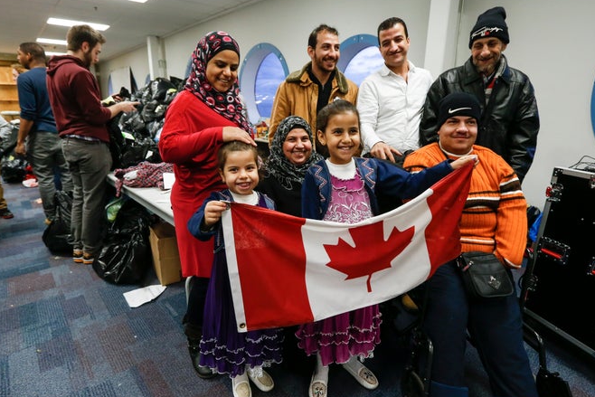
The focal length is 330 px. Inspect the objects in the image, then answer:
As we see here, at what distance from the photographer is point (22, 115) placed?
3078 mm

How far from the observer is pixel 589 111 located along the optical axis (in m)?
2.71

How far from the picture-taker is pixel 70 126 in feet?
8.65

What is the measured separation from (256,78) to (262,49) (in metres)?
1.04

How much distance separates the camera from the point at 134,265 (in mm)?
2611

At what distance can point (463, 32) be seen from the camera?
338 centimetres

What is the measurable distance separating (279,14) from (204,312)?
532 centimetres

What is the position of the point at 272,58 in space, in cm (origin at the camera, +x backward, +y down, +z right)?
(-680, -290, -51)

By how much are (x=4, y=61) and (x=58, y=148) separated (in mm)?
13767

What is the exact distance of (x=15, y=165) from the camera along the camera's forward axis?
615 cm

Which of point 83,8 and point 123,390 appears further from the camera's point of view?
point 83,8

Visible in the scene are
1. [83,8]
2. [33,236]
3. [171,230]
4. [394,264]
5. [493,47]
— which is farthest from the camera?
[83,8]

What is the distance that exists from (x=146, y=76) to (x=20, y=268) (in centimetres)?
935

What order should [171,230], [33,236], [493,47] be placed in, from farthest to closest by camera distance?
[33,236], [171,230], [493,47]

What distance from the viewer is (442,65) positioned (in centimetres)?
335

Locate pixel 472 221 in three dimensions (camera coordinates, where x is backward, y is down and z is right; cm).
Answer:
(-151, 11, 82)

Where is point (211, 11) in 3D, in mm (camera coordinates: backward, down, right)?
(-6530, -3701, -1703)

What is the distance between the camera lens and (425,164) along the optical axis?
153 cm

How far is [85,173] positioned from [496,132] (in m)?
3.06

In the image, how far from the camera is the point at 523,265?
9.39ft

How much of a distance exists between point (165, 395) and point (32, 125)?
2996mm

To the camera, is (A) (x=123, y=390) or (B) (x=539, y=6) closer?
(A) (x=123, y=390)

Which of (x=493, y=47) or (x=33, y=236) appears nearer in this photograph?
(x=493, y=47)
